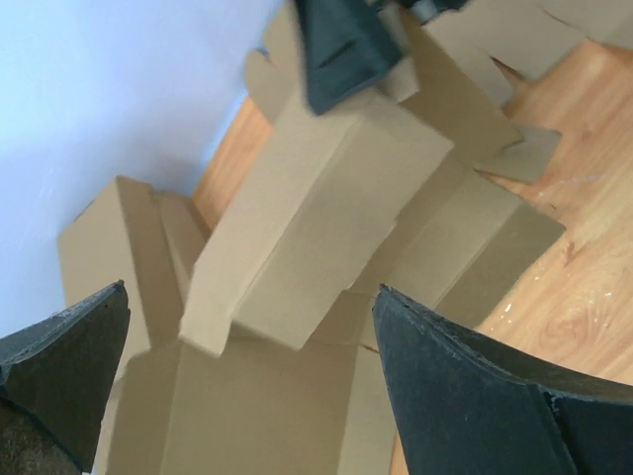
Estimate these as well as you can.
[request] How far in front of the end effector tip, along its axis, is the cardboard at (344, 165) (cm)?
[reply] Approximately 12.0 centimeters
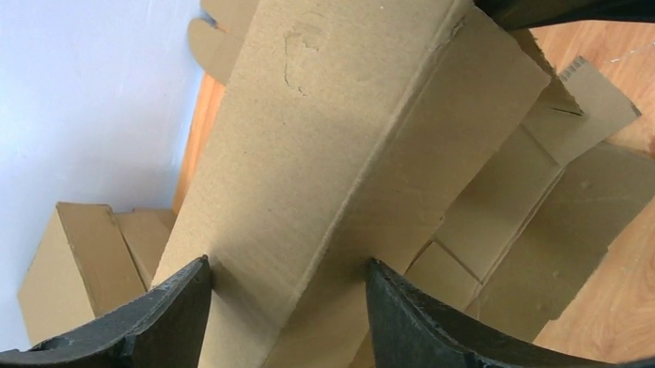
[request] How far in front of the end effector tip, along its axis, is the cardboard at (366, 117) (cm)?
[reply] Approximately 1.0 centimeters
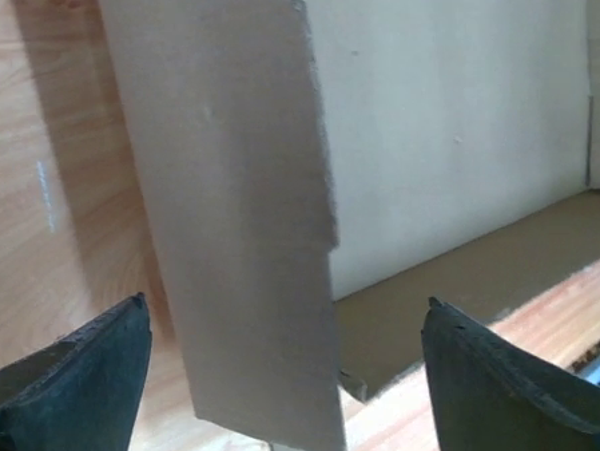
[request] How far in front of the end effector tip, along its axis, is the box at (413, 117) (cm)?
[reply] Approximately 14.5 centimeters
